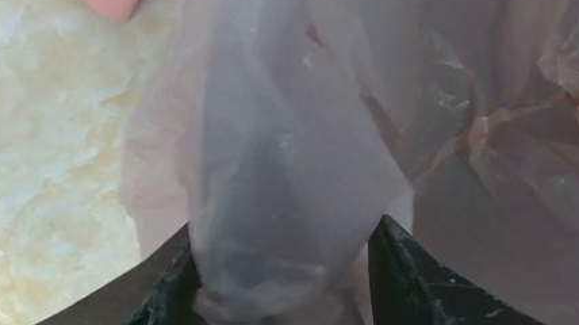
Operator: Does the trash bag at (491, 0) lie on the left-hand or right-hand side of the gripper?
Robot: Right
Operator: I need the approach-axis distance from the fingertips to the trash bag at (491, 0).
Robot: 16.0 centimeters
